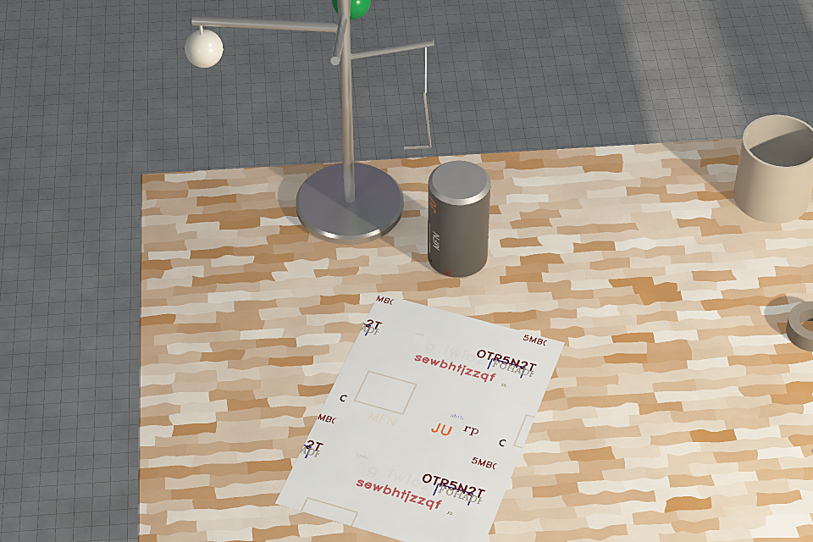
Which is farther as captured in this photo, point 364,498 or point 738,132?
point 738,132

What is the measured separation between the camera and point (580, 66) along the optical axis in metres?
3.56

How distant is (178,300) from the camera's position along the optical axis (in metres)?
2.15

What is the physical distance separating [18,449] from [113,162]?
2.032ft

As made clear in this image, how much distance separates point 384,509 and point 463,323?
0.844 ft

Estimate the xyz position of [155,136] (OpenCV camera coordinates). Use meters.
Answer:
(-0.433, -0.232, 3.439)

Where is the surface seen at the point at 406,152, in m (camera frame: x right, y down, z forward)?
(0.001, -0.204, 3.413)

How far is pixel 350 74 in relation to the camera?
2.10 meters

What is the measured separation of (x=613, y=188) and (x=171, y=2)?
161.4 cm

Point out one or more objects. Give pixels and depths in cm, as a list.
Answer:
- ball (203, 48): 206.0 cm

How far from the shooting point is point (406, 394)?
6.776 feet

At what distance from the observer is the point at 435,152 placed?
11.192ft

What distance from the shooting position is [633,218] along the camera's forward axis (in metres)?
2.24

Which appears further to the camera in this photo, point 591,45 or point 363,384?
point 591,45

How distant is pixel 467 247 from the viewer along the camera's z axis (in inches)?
84.11

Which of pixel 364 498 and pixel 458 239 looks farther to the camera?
pixel 458 239

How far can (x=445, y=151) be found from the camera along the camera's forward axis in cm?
341.4

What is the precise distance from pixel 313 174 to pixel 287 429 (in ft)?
1.17
